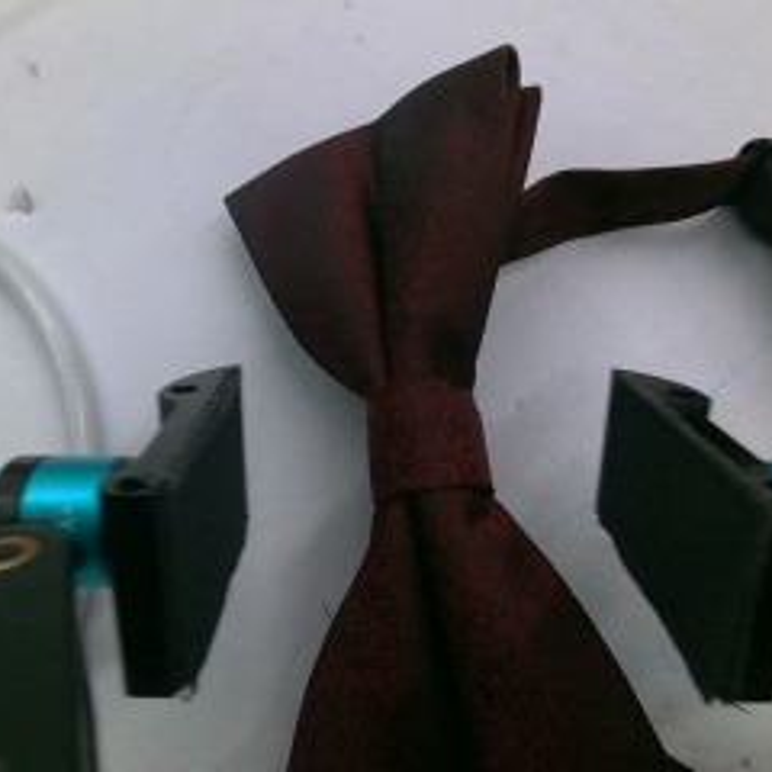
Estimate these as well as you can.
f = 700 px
A grasp on the knot @ (x=426, y=432) requires a jaw opening of about 1.4 centimetres.
